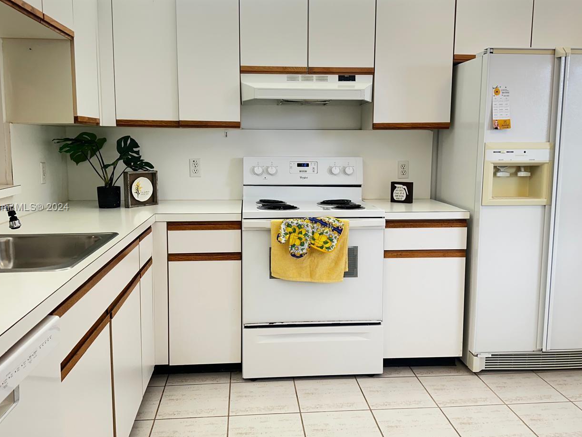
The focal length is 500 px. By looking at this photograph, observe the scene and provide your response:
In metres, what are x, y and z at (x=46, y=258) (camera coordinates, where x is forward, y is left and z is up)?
(1.97, 0.95, -0.15)

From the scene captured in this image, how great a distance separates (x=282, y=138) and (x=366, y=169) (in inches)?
23.1

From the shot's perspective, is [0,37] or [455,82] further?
[455,82]

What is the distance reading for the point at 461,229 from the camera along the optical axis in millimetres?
2733

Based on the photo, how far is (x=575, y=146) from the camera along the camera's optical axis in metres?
2.59

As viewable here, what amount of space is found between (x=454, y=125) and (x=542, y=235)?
803 millimetres

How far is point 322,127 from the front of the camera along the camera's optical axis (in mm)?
3236

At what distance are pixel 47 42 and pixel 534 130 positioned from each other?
7.96ft

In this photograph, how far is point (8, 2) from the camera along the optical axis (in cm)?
167

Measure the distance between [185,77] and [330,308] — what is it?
4.95ft

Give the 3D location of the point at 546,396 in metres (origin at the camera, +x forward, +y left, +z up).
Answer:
(2.55, -1.29, -0.90)

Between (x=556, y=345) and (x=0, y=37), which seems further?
(x=556, y=345)

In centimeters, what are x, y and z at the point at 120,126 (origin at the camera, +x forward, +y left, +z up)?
(291, 98, 53)

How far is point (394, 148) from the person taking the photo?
330cm

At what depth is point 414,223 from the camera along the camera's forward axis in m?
2.71

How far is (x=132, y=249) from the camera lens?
2111 millimetres

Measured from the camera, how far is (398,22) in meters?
2.85

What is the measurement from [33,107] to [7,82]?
15cm

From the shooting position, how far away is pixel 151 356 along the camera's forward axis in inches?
101

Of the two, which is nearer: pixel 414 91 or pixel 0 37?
pixel 0 37

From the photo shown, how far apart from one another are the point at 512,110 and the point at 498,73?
200 mm
